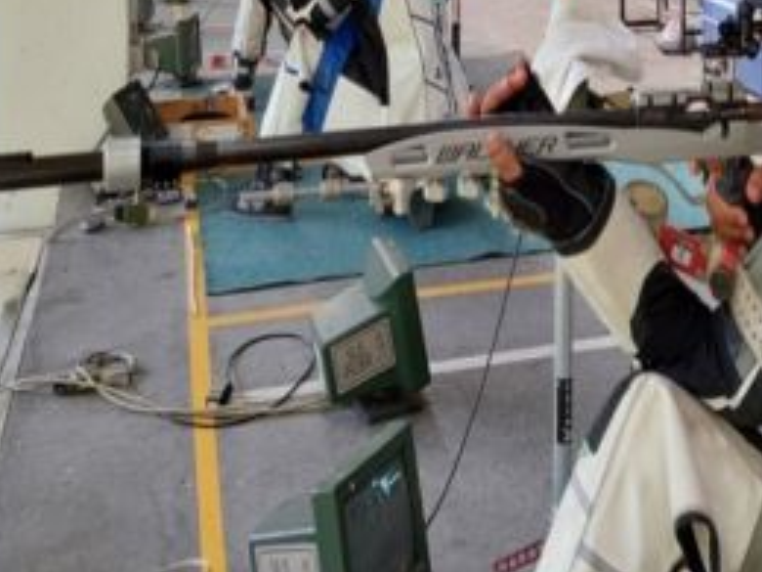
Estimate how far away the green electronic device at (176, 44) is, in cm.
669.9
